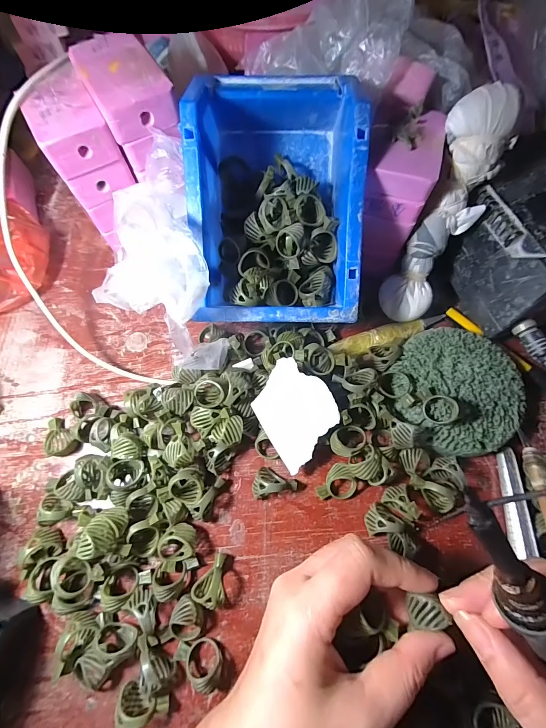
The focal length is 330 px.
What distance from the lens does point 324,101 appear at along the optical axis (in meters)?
0.238

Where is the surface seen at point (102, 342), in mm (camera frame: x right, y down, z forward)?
(-158, -20, 302)

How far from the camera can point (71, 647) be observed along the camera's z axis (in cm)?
21.7

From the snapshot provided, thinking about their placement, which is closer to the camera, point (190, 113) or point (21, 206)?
point (190, 113)

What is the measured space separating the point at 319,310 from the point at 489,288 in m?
0.145

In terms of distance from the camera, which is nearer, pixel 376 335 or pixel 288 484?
pixel 288 484

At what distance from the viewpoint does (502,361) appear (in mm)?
266

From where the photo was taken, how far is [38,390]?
28.8 cm

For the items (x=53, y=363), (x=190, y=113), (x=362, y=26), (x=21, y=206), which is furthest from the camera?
(x=21, y=206)

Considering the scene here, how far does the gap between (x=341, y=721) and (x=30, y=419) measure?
0.968ft

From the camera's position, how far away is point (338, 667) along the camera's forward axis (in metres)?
0.158

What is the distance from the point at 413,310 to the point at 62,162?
294mm

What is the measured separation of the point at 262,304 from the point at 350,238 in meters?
0.081

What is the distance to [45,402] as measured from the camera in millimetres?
284

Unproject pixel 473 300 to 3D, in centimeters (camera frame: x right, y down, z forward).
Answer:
(17.6, -5.5, 28.5)

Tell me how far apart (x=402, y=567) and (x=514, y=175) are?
0.292m

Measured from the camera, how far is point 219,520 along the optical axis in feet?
0.819

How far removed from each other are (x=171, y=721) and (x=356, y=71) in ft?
1.563

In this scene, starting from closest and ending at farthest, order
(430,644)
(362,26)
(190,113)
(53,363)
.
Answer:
(430,644) → (190,113) → (362,26) → (53,363)

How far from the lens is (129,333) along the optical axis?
12.01 inches

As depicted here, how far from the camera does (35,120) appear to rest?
233 millimetres

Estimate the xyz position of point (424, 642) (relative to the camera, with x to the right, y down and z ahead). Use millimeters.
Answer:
(78, 144, 168)
